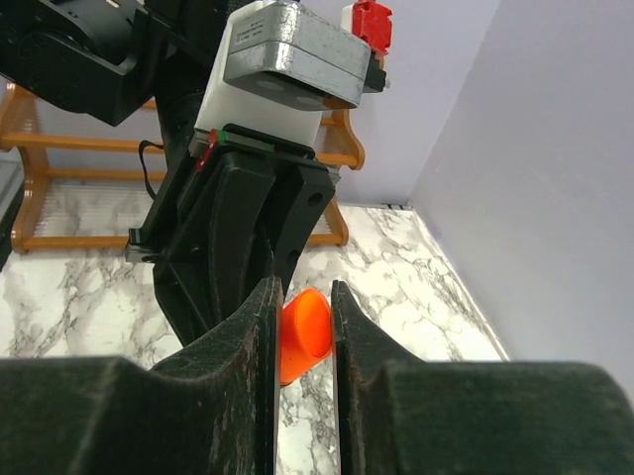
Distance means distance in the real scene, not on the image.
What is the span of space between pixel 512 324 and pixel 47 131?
0.791 metres

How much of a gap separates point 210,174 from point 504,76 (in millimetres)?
627

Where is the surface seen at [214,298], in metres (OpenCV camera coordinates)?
(-0.047, 0.026, 0.173)

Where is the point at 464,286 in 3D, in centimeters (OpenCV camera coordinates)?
(24.9, 8.0, 66.9)

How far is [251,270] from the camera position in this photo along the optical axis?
0.183 metres

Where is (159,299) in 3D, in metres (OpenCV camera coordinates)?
(-0.080, 0.030, 0.194)

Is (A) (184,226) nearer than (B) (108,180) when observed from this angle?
Yes

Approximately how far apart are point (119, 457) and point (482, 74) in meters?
0.772

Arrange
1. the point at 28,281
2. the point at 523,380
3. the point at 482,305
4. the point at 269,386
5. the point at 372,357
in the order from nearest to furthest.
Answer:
1. the point at 523,380
2. the point at 372,357
3. the point at 269,386
4. the point at 28,281
5. the point at 482,305

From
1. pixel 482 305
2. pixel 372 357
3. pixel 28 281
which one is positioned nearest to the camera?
pixel 372 357

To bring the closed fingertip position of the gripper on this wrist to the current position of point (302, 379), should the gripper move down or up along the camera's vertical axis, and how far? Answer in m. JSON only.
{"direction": "down", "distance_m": 0.154}

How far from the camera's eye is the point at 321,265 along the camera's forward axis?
0.632m

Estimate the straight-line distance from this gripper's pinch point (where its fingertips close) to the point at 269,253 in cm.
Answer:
4.1

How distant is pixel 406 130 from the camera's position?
788 millimetres

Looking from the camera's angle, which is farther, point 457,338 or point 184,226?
point 457,338

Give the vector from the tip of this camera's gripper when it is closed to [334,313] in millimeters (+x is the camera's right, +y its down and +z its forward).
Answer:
(10, 1, -39)

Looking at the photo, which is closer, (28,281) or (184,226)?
(184,226)

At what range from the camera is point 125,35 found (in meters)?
0.212

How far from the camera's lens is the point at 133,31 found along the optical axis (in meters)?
0.201

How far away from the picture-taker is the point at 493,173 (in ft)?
2.149

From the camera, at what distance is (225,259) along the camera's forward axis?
0.557 feet

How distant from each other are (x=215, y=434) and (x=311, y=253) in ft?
1.922

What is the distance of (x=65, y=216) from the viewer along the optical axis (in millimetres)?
597

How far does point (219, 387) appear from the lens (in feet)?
0.206

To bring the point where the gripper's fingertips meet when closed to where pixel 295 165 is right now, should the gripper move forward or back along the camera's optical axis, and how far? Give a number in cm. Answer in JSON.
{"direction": "forward", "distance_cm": 2.4}

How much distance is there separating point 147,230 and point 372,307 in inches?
17.51

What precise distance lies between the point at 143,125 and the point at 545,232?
2.106 feet
